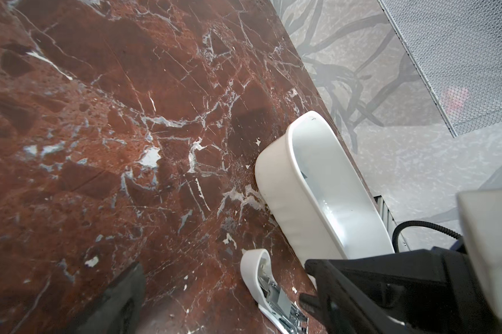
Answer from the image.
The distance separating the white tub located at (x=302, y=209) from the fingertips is 5 inches.
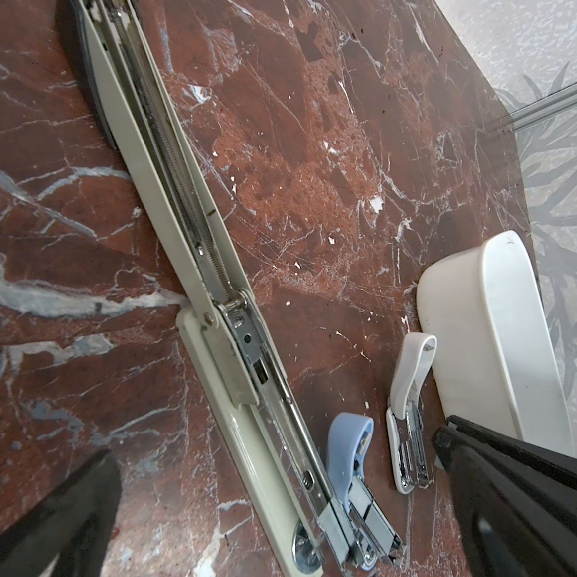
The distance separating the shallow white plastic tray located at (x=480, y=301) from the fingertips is 9 inches.
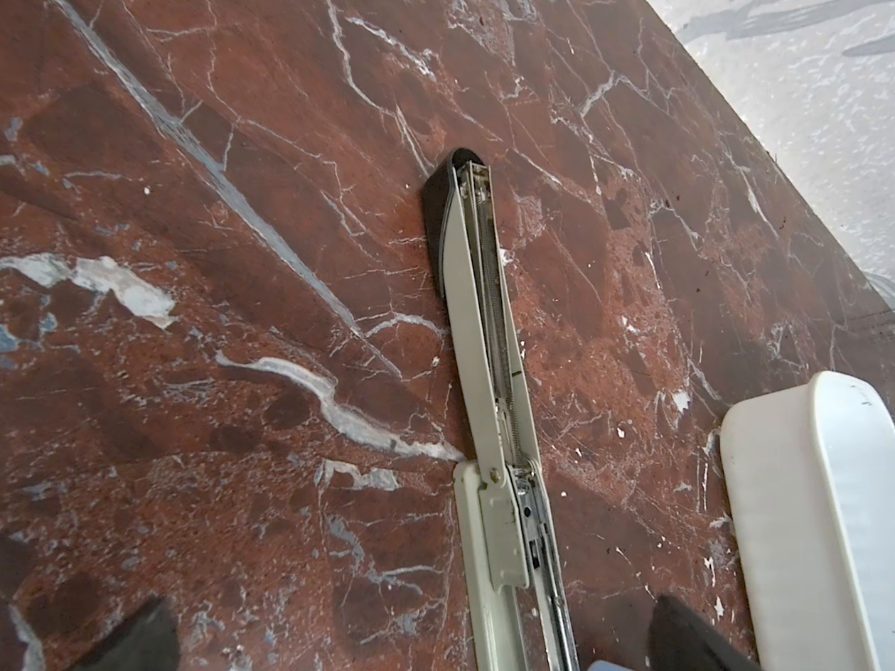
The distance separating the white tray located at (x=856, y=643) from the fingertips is 12 inches.
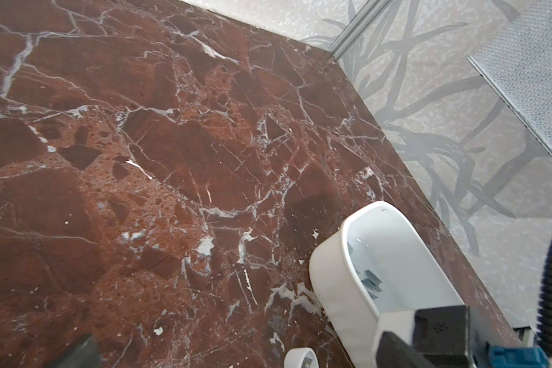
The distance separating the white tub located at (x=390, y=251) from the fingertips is 14 inches.
